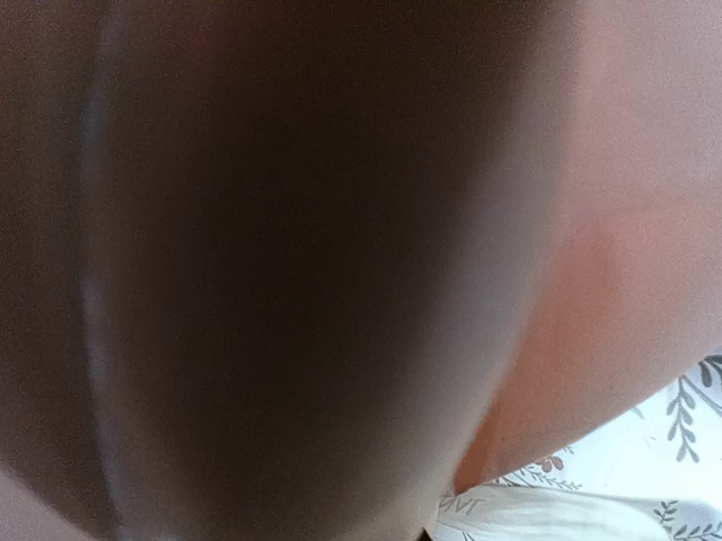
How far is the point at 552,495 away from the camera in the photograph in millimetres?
121

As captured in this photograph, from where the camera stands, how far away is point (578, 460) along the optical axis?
0.368 ft

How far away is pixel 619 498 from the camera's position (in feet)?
0.322

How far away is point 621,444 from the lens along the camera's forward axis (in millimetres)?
99

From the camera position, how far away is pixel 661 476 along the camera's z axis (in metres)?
0.086
